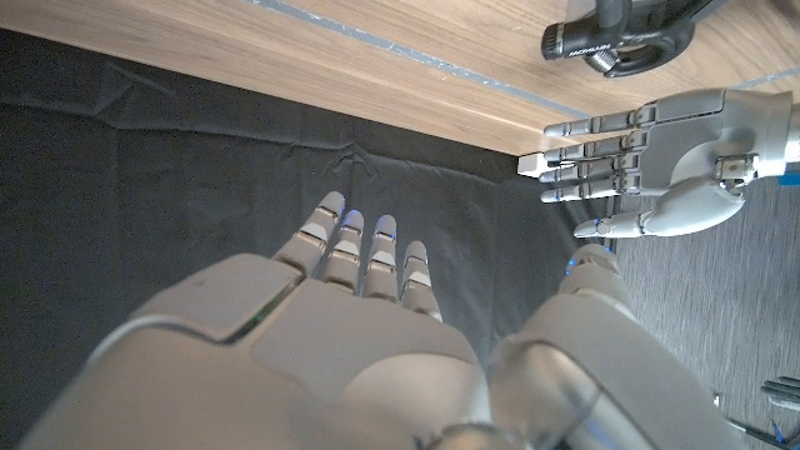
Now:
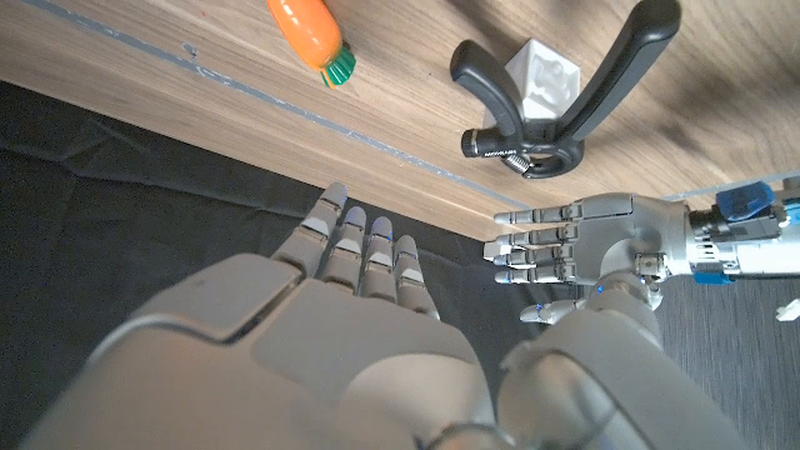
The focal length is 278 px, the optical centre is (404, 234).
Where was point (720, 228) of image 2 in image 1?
out of view
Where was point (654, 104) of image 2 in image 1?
out of view
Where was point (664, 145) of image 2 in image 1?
[771, 16]
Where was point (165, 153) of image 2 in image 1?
[191, 93]
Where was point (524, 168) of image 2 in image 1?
[609, 65]
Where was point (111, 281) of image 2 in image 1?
[178, 229]
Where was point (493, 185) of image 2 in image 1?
[544, 91]
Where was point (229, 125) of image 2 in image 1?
[256, 53]
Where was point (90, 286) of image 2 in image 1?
[161, 235]
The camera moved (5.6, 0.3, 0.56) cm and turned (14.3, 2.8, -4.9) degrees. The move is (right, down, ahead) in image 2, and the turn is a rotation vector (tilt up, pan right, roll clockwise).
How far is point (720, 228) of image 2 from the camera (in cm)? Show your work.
In image 1: out of view, so can't triangulate
Depth by eye ≈ 20.5 cm
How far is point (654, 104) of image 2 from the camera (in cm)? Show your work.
In image 1: out of view, so can't triangulate
Depth by eye ≈ 25.2 cm
